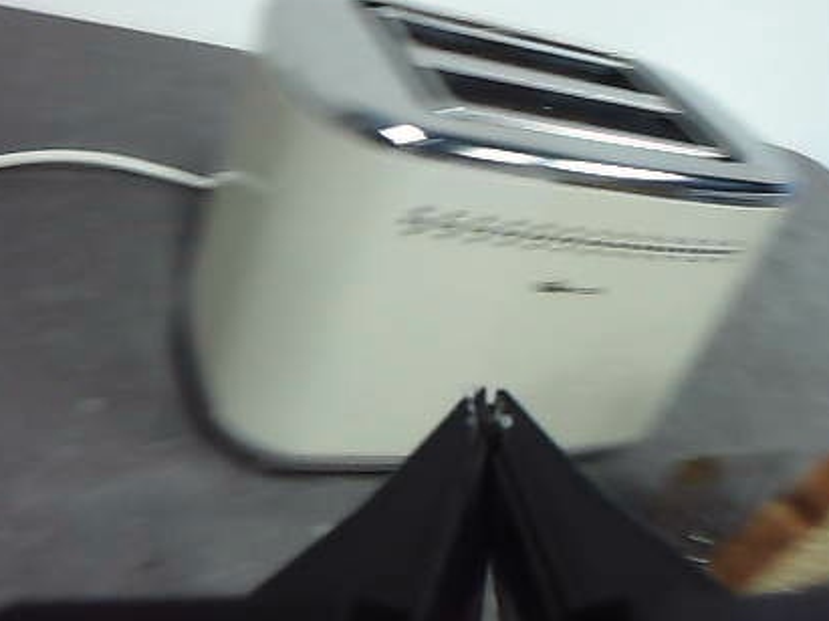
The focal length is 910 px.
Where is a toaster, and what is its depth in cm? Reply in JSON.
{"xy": [460, 204], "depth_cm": 33.3}
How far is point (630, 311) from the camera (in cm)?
40.1
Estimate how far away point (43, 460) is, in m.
0.37
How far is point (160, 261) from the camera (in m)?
0.50
